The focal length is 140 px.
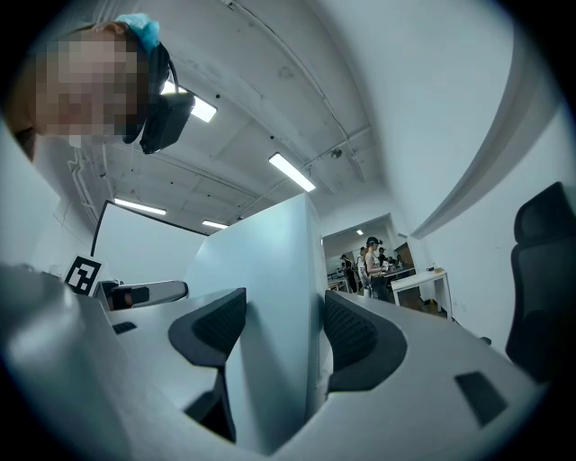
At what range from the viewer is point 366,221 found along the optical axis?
2.886 meters

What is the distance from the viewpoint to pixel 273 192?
11.530 ft

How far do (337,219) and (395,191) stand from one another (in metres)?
1.531

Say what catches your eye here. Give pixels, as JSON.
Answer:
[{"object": "folder", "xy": [269, 289]}]

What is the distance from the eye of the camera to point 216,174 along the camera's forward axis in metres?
2.562

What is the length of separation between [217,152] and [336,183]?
280.4 cm

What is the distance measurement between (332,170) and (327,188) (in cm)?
62.7

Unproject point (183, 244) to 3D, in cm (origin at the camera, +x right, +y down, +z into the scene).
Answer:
(-83.7, 14.9, 97.2)

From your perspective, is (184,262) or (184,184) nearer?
(184,262)

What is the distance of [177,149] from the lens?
1.833m

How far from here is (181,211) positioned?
3.825m

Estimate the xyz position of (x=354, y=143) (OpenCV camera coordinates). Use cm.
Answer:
(120.7, -142.9, 197.1)

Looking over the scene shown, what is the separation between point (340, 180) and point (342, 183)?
16.5cm

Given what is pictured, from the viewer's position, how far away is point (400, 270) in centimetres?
280.1

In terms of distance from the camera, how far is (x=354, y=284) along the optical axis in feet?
15.740

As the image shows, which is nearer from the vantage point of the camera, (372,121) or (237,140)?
(372,121)

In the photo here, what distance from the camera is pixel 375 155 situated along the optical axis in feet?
7.189

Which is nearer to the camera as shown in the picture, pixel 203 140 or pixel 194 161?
pixel 203 140
